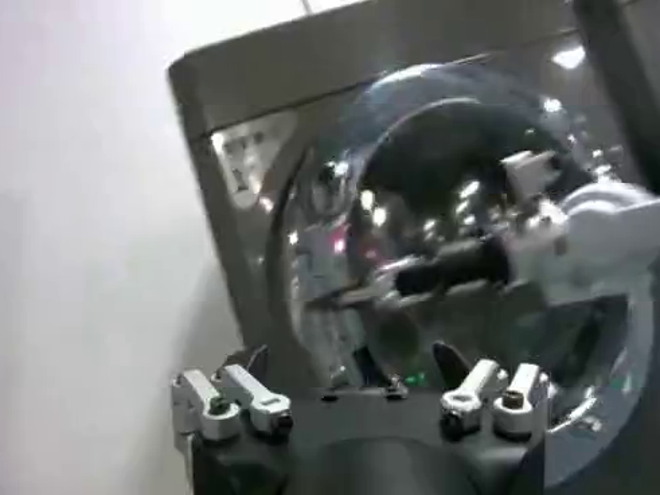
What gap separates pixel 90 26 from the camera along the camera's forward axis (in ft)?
5.195

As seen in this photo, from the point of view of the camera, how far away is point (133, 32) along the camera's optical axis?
5.204 ft

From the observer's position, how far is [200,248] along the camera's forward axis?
1465 mm

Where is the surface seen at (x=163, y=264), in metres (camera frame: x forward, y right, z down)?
(1.451, -0.542, 0.055)

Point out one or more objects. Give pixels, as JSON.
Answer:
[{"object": "door", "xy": [469, 176]}]

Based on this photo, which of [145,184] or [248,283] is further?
[145,184]

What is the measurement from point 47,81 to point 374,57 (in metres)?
1.379

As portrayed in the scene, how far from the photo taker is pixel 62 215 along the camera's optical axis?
147.0 cm

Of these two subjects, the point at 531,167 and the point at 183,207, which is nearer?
the point at 531,167

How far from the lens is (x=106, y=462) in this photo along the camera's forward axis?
4.388 feet

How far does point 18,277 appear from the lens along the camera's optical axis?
1.433m

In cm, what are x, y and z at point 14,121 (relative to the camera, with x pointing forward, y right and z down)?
(151.7, -107.4, -42.7)

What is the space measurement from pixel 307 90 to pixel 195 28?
1.159 metres

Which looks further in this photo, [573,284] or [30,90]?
[30,90]

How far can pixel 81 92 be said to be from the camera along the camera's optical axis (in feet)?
5.063

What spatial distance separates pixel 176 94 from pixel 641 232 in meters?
0.653

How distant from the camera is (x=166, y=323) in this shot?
1.418 meters

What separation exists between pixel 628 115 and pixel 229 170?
2.462 ft
